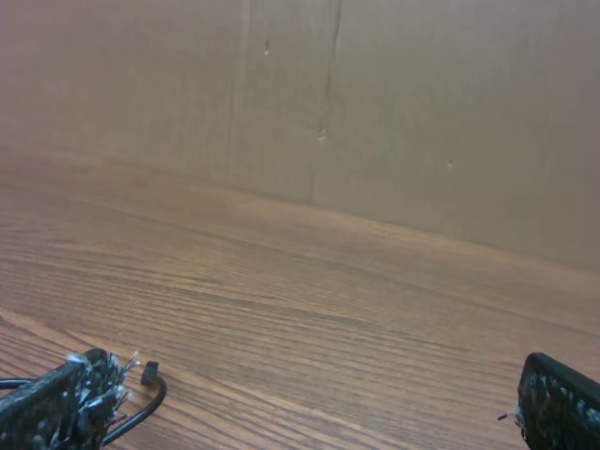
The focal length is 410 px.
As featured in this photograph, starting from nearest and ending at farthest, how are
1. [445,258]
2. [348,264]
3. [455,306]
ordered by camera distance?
[455,306] < [348,264] < [445,258]

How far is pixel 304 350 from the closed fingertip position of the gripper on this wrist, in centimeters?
27.6

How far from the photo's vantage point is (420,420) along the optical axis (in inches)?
11.96

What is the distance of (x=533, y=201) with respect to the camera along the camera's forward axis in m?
0.552

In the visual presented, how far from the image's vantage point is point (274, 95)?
0.613 m

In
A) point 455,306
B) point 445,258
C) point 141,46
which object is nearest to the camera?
point 455,306

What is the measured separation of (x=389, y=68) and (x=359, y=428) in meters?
0.452

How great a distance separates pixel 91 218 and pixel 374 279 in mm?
370

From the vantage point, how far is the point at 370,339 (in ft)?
1.253

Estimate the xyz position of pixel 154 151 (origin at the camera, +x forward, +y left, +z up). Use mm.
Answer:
(713, 250, 126)

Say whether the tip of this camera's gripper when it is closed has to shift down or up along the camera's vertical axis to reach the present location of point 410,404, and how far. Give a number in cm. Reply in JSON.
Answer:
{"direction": "down", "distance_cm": 10.8}

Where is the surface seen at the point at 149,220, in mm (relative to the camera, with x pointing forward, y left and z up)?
(550, 199, 6)

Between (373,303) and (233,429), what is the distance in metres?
0.204

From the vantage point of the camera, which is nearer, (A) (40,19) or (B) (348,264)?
(B) (348,264)

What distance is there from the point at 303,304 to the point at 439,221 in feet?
0.956

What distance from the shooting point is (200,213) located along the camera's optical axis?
0.587 m

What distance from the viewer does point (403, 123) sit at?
22.41 inches

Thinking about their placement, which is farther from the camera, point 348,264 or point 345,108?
point 345,108

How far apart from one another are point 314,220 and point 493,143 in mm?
274

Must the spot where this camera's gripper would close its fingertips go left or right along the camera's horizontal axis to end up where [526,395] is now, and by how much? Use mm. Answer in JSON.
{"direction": "right", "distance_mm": 46}

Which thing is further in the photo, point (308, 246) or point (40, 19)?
point (40, 19)

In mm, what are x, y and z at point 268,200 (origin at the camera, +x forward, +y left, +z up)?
(656, 50, 39)

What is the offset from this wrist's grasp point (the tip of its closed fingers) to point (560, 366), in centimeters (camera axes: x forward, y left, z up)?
(-1.5, -4.8, 0.5)

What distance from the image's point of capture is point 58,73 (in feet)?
2.340

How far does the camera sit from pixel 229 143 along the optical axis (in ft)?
2.179

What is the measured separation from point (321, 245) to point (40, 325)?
31.5cm

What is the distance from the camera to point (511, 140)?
0.533m
